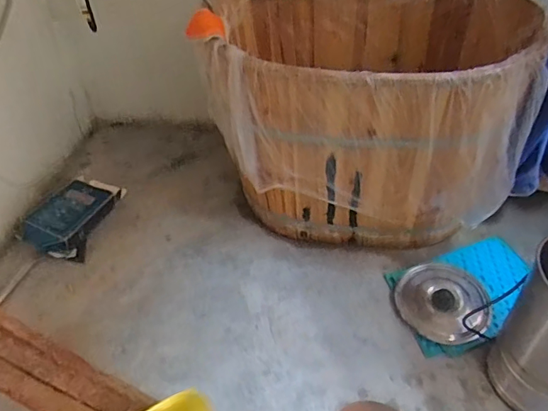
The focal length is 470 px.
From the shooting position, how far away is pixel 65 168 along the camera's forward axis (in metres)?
1.854

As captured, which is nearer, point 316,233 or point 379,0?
point 316,233

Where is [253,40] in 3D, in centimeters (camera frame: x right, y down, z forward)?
(-6.5, -56.0, 159.1)

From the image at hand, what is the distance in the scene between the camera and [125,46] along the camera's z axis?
1.867 m

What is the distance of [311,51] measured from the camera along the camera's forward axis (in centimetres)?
167.9

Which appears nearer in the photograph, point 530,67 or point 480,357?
point 530,67

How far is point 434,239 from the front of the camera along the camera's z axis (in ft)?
4.597

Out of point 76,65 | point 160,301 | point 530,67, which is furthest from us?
point 76,65

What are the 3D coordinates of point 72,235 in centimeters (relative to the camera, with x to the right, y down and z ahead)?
(-63.1, 9.4, 152.3)

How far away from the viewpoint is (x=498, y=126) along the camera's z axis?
1.136 meters

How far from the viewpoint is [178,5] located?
1703mm

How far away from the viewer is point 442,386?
110.1 cm

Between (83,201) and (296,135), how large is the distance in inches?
31.81

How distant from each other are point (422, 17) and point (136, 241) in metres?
1.221

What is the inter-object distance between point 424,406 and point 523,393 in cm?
21.8

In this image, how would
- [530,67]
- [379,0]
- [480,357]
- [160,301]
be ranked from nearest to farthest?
[530,67] < [480,357] < [160,301] < [379,0]

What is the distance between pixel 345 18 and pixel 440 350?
3.700 feet

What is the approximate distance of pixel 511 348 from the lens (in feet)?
3.273

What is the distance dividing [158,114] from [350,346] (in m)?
1.364

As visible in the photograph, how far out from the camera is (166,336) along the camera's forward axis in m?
1.268

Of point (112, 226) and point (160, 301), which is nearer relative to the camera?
point (160, 301)

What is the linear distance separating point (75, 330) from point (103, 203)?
1.520 ft

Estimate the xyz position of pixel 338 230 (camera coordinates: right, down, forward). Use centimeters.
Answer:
(19.5, 7.3, 139.8)
